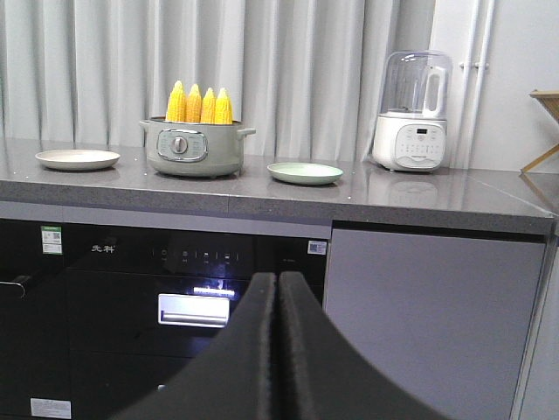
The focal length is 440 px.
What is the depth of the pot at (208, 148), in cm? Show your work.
Physical span ≈ 23.6 cm
Edges: (146, 145), (243, 150)
Span in the image = √((243 − 146)² + (150 − 145)²) = 97 px
Distance from the camera = focal length × physical span ÷ span in the image = 440 × 23.6 ÷ 97 = 107.1 cm
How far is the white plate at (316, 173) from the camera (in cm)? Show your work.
Physical span ≈ 17.8 cm
Edges: (271, 173), (342, 173)
Span in the image = 342 − 271 = 71 px
Distance from the camera = focal length × physical span ÷ span in the image = 440 × 17.8 ÷ 71 = 110.3 cm
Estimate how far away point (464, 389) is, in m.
1.037
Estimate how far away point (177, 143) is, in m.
1.008
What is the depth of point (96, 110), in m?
1.549
